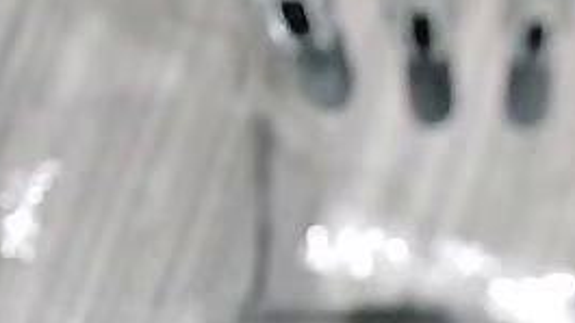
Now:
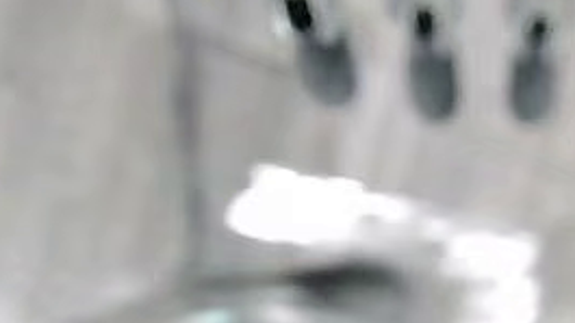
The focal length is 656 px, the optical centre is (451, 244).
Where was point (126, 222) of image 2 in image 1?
[196, 252]
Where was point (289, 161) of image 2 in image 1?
[356, 200]
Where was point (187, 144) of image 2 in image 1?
[260, 180]
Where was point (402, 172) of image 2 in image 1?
[463, 214]
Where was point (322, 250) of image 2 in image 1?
[381, 289]
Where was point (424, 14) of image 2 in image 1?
on the gripper
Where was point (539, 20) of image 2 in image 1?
on the gripper
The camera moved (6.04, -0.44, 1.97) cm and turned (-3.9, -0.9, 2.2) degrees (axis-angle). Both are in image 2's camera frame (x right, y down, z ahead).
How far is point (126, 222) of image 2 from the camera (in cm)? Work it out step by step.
Same point in image 1: (196, 252)
Lens distortion: small
Corrected for the turn = (196, 252) rotated by (3.9, 0.9, -2.2) degrees = (207, 217)
Parallax in x = 207 - 126 = 81 px
Pixels from centre = 207 - 451 = -244 px
Depth = (focal length * move right - pixels from centre * move ahead) / parallax = (656 * 6.04 - (-244) * 1.97) / 81 = (3962.24 - (-480.68)) / 81 = 4442.92 / 81 = 54.9 cm
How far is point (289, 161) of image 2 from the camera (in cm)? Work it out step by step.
Same point in image 1: (356, 200)
Lens distortion: small
Corrected for the turn = (356, 200) rotated by (3.9, 0.9, -2.2) degrees = (363, 159)
Parallax in x = 363 - 289 = 74 px
Pixels from centre = 363 - 451 = -88 px
Depth = (focal length * move right - pixels from centre * move ahead) / parallax = (656 * 6.04 - (-88) * 1.97) / 74 = (3962.24 - (-173.36)) / 74 = 4135.6 / 74 = 55.9 cm
